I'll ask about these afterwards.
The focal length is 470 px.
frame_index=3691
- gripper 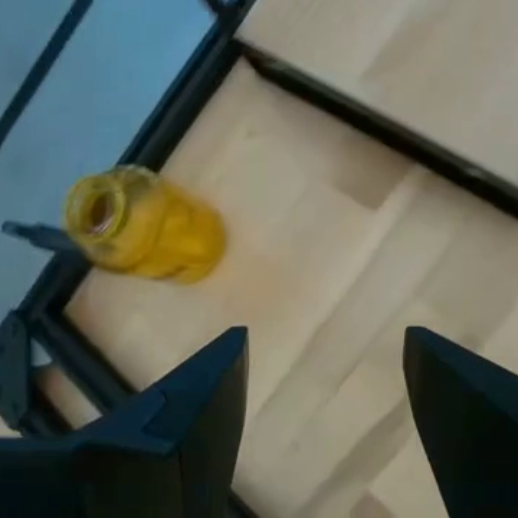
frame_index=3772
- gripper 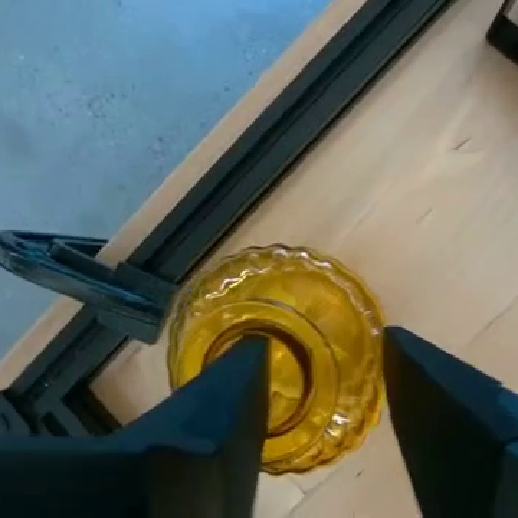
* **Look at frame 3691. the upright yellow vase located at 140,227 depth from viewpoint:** 0.239 m
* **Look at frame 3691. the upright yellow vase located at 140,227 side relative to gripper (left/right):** Left
